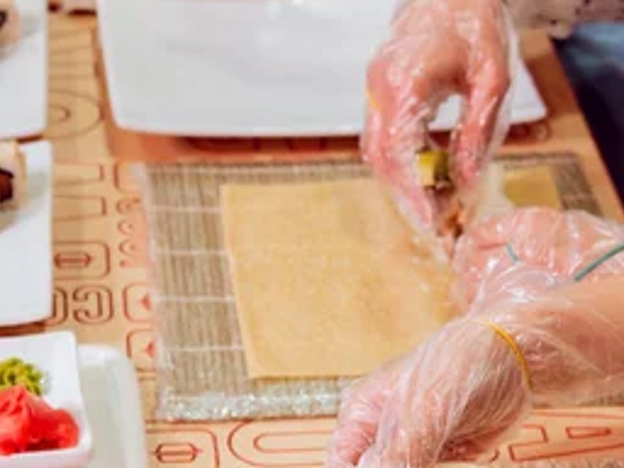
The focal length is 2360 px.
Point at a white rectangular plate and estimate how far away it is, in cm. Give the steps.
Position in the image: (254, 64)
Edge pixels: (103, 59), (532, 79)
Span in pixels = √((532 - 103)² + (79 - 59)²) = 429 px
Actual span ≈ 24.2 cm
Depth = focal length × actual span / span in pixels = 2360 × 24.2 / 429 = 133.1 cm
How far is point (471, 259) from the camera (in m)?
1.167
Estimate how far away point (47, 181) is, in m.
1.203
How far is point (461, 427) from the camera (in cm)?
102.0
